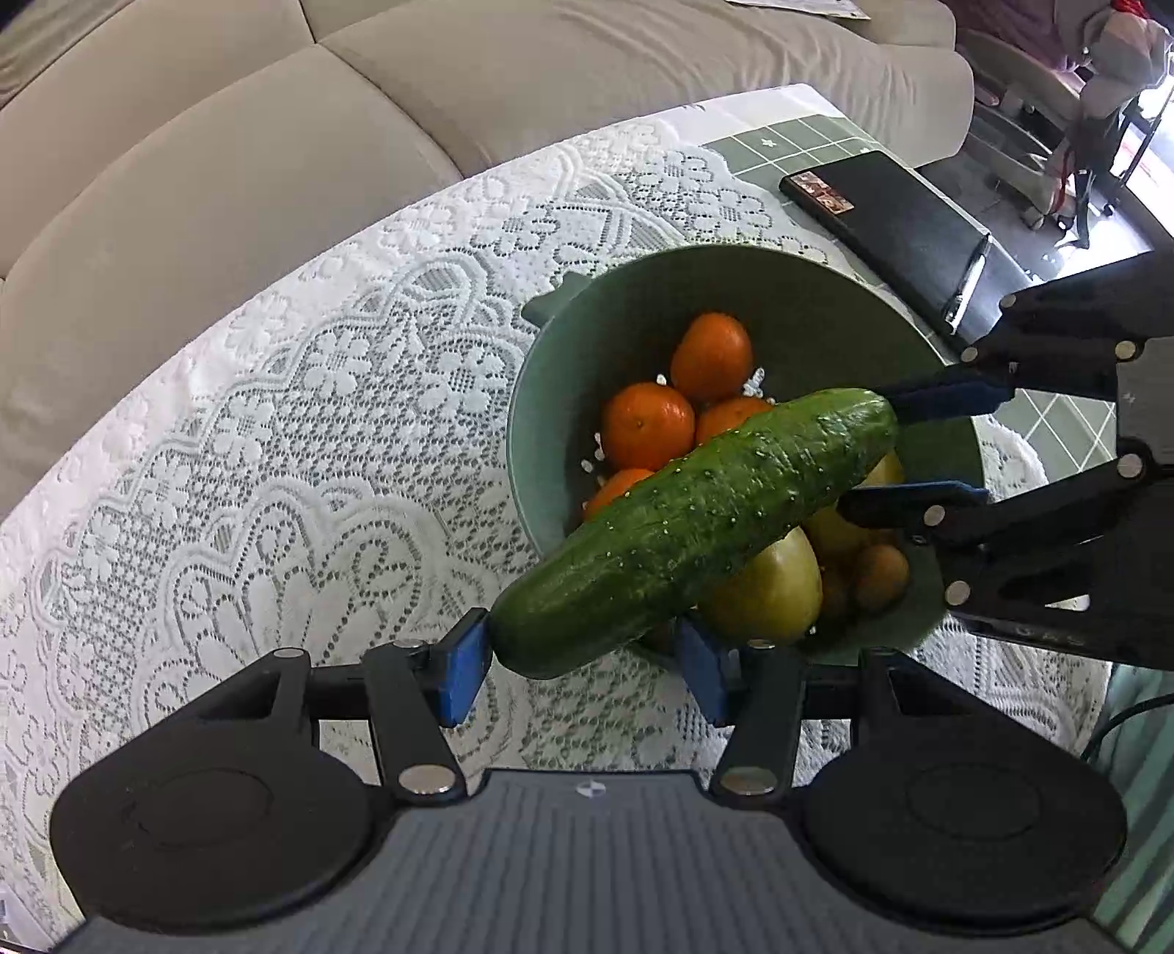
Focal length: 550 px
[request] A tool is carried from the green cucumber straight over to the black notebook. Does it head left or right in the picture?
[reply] Right
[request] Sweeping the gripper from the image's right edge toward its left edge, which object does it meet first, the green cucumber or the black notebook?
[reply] The black notebook
